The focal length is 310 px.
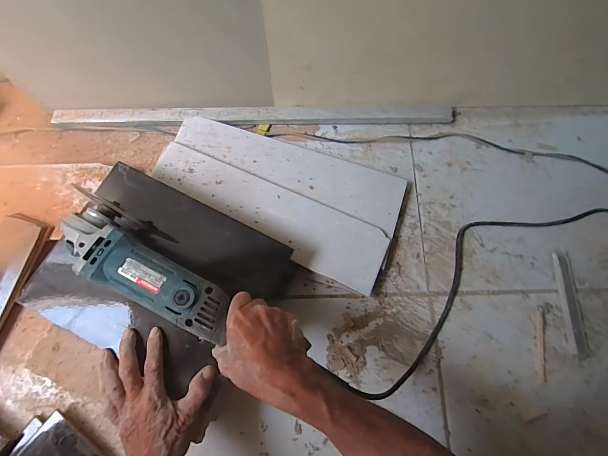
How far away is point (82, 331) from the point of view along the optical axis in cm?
40.0

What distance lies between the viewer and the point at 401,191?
1.668ft

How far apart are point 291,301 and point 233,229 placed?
15.0 cm

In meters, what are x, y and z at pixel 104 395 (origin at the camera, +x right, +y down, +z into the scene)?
(-0.242, 0.202, 0.373)

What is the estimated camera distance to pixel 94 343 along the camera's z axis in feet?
1.284

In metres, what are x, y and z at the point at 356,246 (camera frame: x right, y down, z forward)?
(0.082, 0.029, 0.482)

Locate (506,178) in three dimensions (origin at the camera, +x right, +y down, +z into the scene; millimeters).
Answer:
(361, -89, 551)

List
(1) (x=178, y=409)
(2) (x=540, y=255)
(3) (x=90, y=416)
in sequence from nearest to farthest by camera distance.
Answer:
(1) (x=178, y=409) → (3) (x=90, y=416) → (2) (x=540, y=255)

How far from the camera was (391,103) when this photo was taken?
552mm

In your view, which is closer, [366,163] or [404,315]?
[404,315]

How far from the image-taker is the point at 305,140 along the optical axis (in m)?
0.562

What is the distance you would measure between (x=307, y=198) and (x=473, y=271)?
295mm

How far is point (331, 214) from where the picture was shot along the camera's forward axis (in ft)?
1.619

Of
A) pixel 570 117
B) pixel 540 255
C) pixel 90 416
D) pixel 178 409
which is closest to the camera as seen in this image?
pixel 178 409

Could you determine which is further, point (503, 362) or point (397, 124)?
point (397, 124)

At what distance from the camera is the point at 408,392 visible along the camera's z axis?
46.1cm

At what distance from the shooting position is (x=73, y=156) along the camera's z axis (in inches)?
22.06

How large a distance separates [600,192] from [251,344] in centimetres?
65.2

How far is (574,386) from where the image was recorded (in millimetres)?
466

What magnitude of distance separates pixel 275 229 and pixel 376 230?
0.160m

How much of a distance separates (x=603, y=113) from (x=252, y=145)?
0.660m

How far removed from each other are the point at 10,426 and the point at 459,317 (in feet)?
2.262

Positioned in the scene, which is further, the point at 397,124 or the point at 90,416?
the point at 397,124
